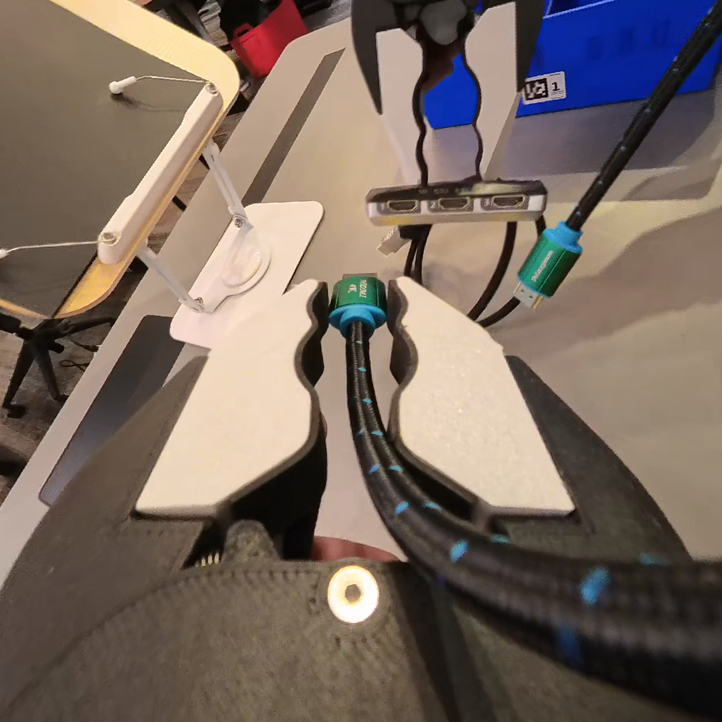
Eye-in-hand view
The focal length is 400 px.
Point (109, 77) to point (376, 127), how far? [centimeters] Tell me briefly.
Looks like 32.0 cm.

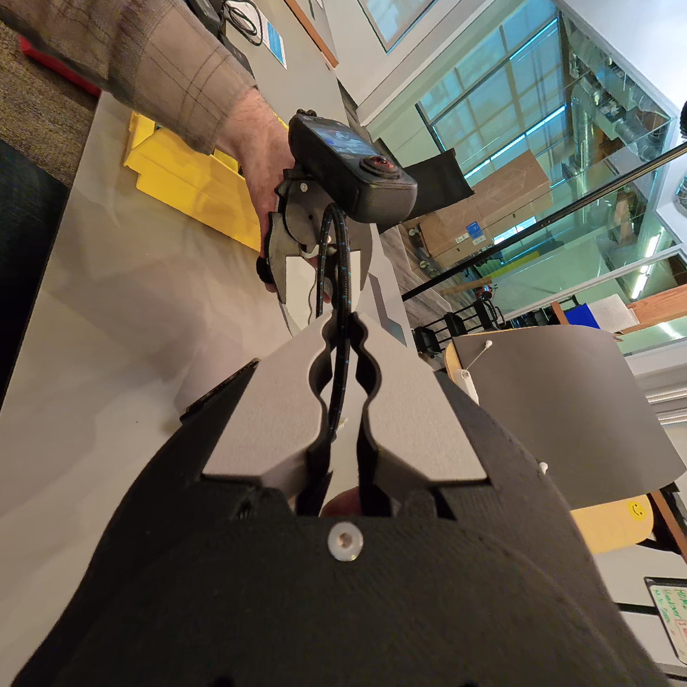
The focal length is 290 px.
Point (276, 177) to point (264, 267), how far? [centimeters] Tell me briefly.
Looks like 7.4 cm.

